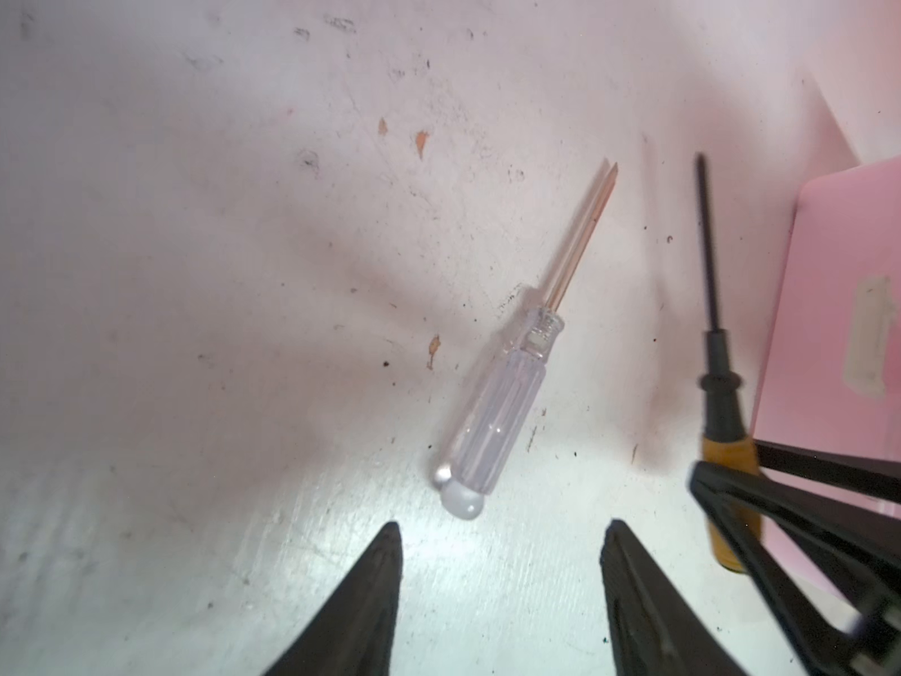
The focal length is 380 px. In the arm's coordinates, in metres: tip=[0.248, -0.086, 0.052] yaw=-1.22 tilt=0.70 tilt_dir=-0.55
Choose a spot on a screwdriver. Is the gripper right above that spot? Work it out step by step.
Screwdriver: pixel (483, 442)
Spot straight below the gripper: (425, 483)
Gap right in the picture ≈ 0.023 m
Gap up in the picture ≈ 0.010 m
Picture right, in the arm's axes = (cos(yaw), sin(yaw)) = (cos(-1.22), sin(-1.22)) = (0.344, -0.939)
Picture up, in the arm's axes = (-sin(yaw), cos(yaw)) = (0.939, 0.344)
Move = gap right × picture right + gap up × picture up = 0.023 × (0.344, -0.939) + 0.010 × (0.939, 0.344) = (0.017, -0.018) m
Target = tip + move = (0.248, -0.086) + (0.017, -0.018) = (0.265, -0.104) m
Length of the move = √(0.017² + (-0.018)²) = 0.025 m
Lined up (within 0.02 m)? 0.025 ≥ 0.02, so no
